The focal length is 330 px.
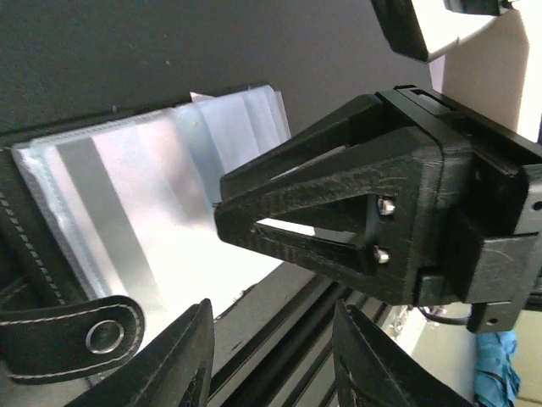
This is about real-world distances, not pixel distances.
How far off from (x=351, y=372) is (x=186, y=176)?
0.103 m

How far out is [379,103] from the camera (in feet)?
0.442

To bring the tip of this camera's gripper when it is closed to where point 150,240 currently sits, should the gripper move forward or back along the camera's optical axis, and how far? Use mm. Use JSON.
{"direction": "forward", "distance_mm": 36}

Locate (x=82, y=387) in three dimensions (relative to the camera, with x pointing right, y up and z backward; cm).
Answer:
(-6.6, -6.3, -11.4)

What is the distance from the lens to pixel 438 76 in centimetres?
58.0

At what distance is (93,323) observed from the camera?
94mm

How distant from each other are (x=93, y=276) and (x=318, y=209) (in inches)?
3.80

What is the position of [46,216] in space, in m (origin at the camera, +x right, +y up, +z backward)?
(-0.072, -0.003, -0.105)

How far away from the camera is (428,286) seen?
0.116m

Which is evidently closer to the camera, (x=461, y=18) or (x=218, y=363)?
(x=461, y=18)

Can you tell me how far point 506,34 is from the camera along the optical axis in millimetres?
97

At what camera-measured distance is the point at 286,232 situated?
133 mm

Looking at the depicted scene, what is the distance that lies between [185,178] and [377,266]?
0.287 feet

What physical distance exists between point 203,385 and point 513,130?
0.410 feet

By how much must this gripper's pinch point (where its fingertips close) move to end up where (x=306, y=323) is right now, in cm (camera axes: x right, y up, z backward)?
(2.5, -5.3, -14.9)

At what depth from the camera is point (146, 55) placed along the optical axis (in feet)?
0.476

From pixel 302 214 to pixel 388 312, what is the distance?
22.0 cm

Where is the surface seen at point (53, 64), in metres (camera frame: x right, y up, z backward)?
(-0.077, 0.050, -0.116)

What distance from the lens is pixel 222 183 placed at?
14.8 cm

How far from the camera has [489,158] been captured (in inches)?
3.68

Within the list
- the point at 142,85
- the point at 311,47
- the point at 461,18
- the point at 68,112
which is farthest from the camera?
the point at 311,47

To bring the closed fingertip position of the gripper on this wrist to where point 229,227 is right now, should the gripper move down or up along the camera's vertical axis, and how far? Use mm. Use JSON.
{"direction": "up", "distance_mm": 25}

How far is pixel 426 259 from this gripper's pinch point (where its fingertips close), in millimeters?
57

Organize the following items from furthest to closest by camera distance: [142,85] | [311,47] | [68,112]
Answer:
[311,47] > [142,85] > [68,112]

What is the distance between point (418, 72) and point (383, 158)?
1.606 ft

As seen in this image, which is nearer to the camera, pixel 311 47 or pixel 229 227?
pixel 229 227

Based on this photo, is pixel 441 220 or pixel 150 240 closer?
pixel 441 220
